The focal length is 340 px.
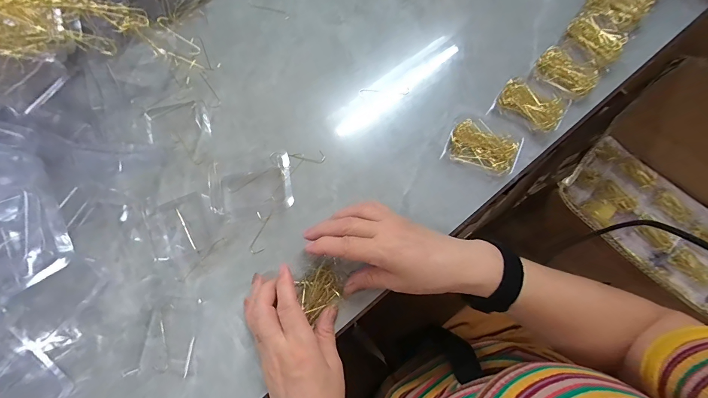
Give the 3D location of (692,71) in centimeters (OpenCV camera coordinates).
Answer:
(54.3, -20.5, 54.5)

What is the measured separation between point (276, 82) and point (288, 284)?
0.26m

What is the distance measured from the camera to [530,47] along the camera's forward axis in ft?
1.50

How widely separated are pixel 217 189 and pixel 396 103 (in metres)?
0.24

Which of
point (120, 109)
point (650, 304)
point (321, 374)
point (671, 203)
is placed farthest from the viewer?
point (671, 203)

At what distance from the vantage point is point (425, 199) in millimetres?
388

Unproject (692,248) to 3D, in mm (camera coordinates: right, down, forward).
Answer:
(627, 93, 630)

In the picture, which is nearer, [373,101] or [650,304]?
[650,304]

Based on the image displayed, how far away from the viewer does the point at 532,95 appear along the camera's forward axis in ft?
1.33

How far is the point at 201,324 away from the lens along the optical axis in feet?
1.14

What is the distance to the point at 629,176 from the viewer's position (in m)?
0.70

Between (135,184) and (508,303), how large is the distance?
0.42 meters

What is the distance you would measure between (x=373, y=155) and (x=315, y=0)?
25.7cm

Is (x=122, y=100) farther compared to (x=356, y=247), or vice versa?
(x=122, y=100)

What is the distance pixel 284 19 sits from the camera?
47.0 cm

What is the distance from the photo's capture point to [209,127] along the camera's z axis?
16.44 inches

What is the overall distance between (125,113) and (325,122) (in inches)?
9.73

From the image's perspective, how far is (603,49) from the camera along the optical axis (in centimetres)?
43.7

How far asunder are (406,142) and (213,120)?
0.786 ft

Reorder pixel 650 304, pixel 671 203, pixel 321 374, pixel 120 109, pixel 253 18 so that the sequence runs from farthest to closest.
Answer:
pixel 671 203
pixel 253 18
pixel 120 109
pixel 650 304
pixel 321 374

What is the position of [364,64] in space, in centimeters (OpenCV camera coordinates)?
(1.4, -17.9, 45.3)

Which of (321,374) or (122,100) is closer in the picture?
(321,374)

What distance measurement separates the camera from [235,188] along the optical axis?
38.8 centimetres
